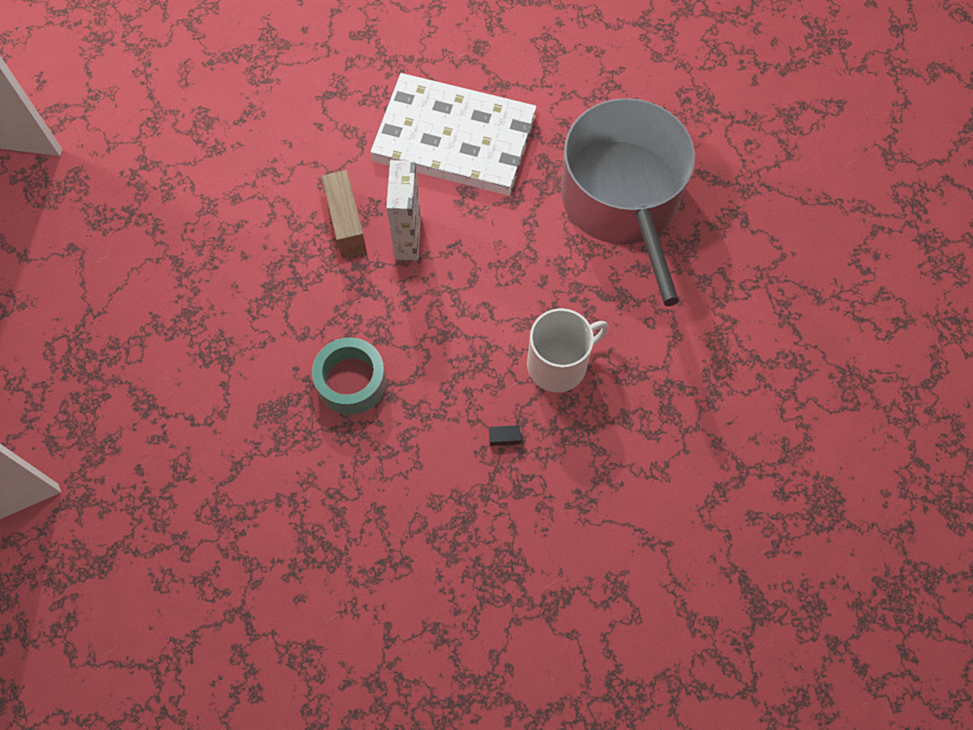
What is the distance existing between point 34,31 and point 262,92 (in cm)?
42.6

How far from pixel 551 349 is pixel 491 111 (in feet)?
1.401

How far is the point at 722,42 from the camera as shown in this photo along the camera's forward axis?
1805 millimetres

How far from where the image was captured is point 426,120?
1.709 metres

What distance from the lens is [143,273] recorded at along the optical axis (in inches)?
64.29

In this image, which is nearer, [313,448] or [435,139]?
[313,448]

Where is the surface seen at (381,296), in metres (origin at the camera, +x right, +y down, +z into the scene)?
(-0.165, -0.107, 1.621)

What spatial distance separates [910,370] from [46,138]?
1.407 metres

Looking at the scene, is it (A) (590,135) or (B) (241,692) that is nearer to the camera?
(B) (241,692)

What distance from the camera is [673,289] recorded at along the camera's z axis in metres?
1.473

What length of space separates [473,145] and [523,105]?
11.3cm

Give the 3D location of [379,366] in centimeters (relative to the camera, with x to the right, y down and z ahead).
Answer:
(-15.7, 0.2, 152.6)

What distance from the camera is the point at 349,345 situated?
1.538 metres

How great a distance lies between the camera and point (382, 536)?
148.2 centimetres

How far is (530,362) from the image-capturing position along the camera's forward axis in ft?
5.017

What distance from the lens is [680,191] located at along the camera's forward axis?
1566 millimetres

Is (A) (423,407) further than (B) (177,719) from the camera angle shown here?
Yes

